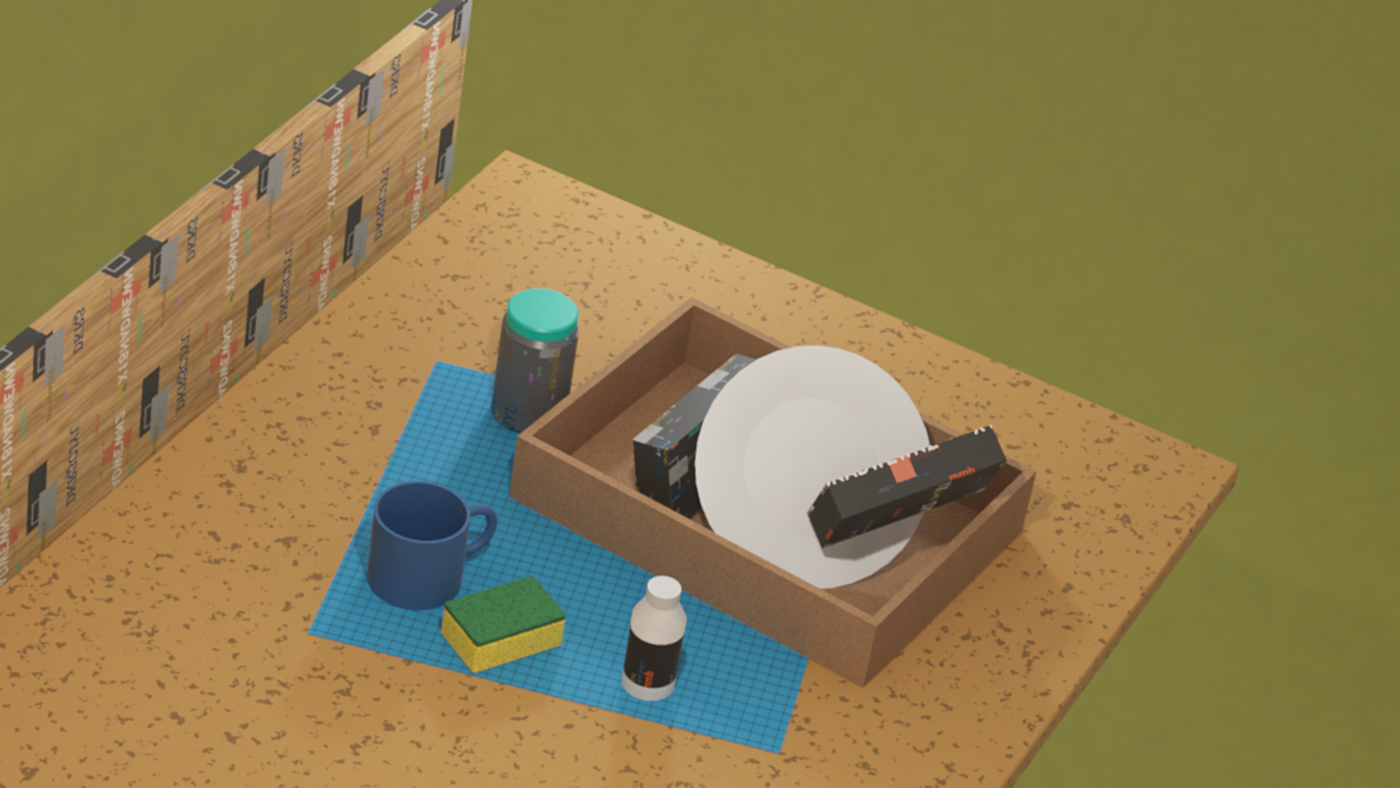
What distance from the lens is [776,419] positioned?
367.9cm

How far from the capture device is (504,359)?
375.0 centimetres

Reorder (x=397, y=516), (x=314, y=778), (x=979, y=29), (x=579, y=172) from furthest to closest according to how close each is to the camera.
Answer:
(x=979, y=29) → (x=579, y=172) → (x=397, y=516) → (x=314, y=778)

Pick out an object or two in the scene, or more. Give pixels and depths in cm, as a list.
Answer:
- jar (534, 356): 372.8 cm
- box (906, 486): 358.5 cm

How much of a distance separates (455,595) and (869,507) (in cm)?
38.9

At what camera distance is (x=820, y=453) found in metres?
3.69

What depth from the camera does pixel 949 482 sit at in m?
3.60

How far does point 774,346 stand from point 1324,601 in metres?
1.58

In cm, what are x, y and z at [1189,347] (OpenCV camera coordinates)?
(70.3, -6.7, 559.6)

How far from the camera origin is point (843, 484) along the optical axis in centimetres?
357.5

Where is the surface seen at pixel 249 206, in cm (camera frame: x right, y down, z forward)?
(-44.2, -18.4, 382.3)

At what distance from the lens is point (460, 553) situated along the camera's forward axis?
3.56 m

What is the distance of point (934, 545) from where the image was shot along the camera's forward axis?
3.74 metres

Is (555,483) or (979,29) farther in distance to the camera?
(979,29)

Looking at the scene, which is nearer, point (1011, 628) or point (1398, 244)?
point (1011, 628)

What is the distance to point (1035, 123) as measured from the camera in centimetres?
600.4

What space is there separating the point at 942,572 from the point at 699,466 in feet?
0.81

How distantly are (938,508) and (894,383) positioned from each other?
0.521ft
